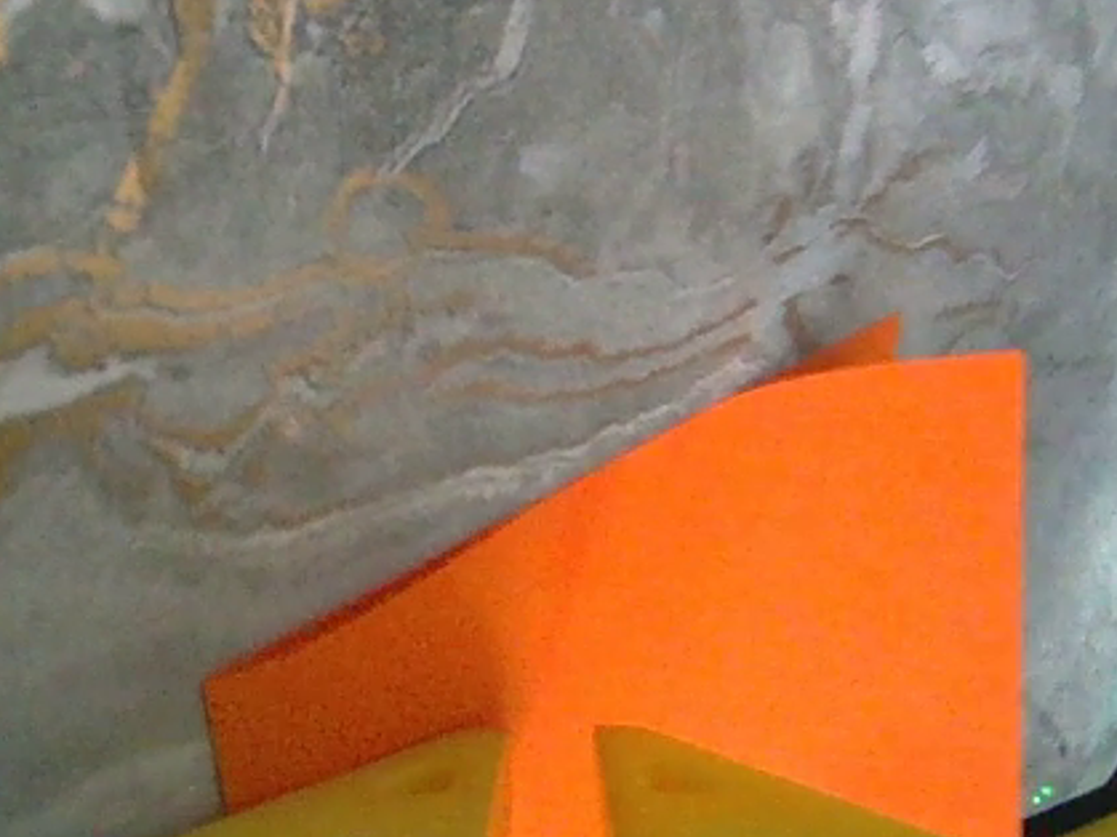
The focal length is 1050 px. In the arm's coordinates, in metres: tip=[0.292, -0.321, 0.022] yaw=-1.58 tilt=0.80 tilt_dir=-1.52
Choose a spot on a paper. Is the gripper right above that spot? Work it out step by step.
Paper: at (785, 579)
Going straight down, the gripper lands at: (494, 748)
Error right in the picture ≈ 0.046 m
Error up in the picture ≈ -0.002 m
Picture right, in the arm's axes = (cos(yaw), sin(yaw)) = (cos(-1.58), sin(-1.58)) = (-0.009, -1.000)
Picture up, in the arm's axes = (-sin(yaw), cos(yaw)) = (1.000, -0.009)
Move = error right × picture right + error up × picture up = 0.046 × (-0.009, -1.000) + (-0.002) × (1.000, -0.009) = (-0.002, -0.046) m
New position = tip + move = (0.292, -0.321) + (-0.002, -0.046) = (0.290, -0.367) m
Length of the move = √((-0.002)² + (-0.046)²) = 0.046 m
Lined up (within 0.02 m)? 0.046 ≥ 0.02, so no
